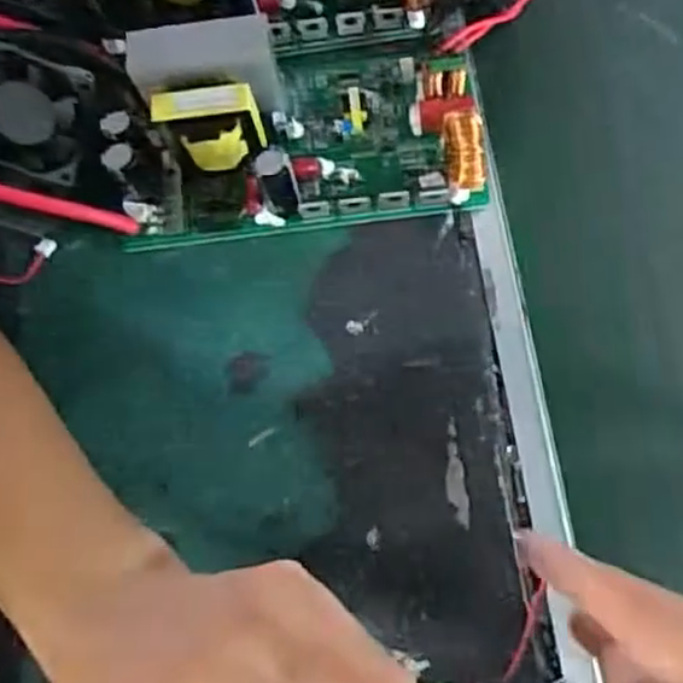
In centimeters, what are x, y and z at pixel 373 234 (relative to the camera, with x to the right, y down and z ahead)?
(1.7, -5.5, 40.3)

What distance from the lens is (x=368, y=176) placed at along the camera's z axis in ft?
1.34

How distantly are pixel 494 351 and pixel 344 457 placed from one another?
89mm

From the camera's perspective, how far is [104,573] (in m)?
0.28

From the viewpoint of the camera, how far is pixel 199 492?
1.214 ft

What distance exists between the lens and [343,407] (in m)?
0.38

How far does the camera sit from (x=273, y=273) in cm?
40.5

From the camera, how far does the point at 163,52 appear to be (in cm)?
38.9

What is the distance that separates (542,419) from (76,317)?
0.24 metres

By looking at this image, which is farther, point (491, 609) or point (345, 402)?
point (345, 402)

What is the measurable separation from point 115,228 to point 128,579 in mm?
199

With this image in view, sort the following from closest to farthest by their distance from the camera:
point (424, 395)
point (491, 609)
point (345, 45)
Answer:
point (491, 609)
point (424, 395)
point (345, 45)

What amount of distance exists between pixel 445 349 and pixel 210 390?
0.12m

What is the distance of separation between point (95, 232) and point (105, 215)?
23 millimetres

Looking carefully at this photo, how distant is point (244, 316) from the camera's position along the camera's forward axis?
40.2cm

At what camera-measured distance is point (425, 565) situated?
351 millimetres

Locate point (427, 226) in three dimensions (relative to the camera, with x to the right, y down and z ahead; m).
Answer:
(0.044, -0.059, 0.402)

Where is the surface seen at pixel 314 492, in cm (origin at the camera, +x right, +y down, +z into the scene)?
(-1.2, 6.9, 36.4)

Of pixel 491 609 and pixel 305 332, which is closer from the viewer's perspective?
pixel 491 609

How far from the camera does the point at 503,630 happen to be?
1.095ft

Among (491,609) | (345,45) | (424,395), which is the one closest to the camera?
(491,609)

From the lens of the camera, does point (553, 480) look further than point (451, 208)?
No

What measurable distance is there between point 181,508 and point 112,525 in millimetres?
78
